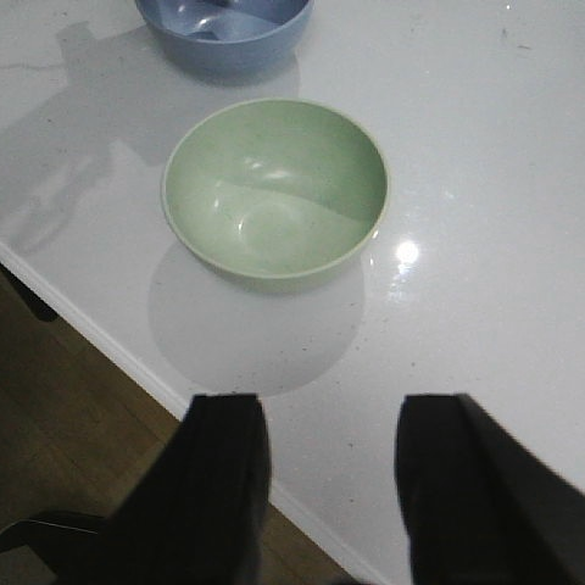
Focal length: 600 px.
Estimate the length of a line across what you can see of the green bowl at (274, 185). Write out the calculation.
Physical size ~ 12.9 cm
Edge pixels: (162, 189), (386, 189)
Apparent size = 386 - 162 = 224 px
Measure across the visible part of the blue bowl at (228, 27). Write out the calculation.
Physical size ~ 10.2 cm
Edge pixels: (156, 37), (299, 37)
Apparent size = 299 - 156 = 143 px
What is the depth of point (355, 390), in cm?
35.3
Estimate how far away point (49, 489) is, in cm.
105.3
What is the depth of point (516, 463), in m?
0.09
